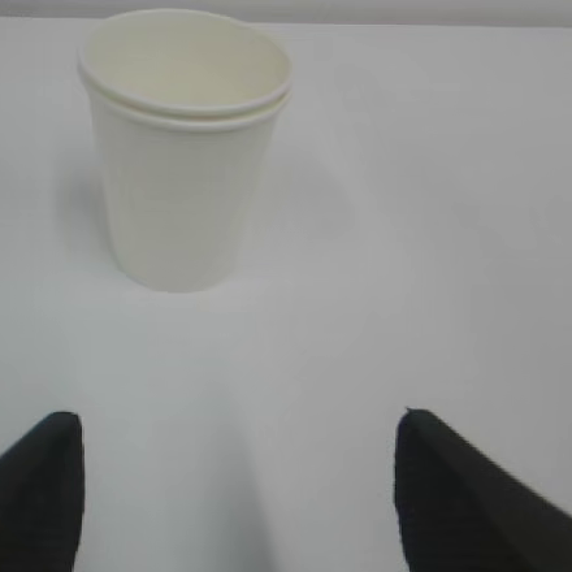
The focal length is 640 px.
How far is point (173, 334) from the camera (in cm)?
24.1
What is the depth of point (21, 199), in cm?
28.8
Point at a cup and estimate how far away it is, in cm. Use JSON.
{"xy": [185, 148], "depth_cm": 20.4}
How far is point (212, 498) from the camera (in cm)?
19.6
